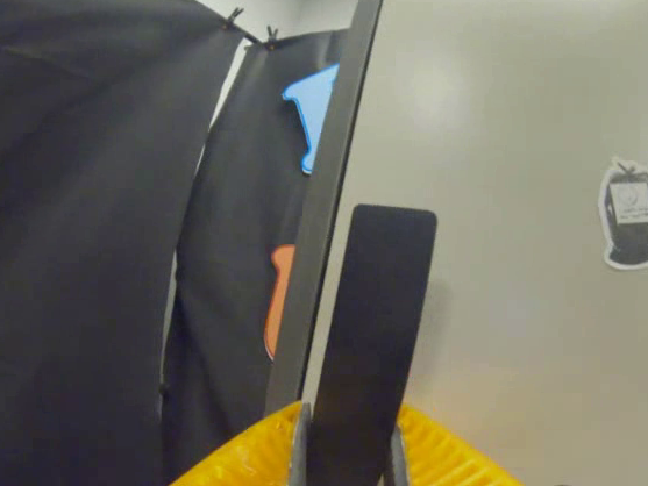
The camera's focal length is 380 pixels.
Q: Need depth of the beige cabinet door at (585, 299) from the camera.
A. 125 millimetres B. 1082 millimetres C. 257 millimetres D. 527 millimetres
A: A. 125 millimetres
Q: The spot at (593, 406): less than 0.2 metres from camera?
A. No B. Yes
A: B. Yes
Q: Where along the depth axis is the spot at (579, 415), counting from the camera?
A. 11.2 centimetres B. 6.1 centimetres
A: A. 11.2 centimetres
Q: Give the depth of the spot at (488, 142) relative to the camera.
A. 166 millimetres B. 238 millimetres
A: A. 166 millimetres
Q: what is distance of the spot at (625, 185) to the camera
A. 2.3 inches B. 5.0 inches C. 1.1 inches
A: B. 5.0 inches
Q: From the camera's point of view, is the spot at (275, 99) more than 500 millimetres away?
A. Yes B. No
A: A. Yes
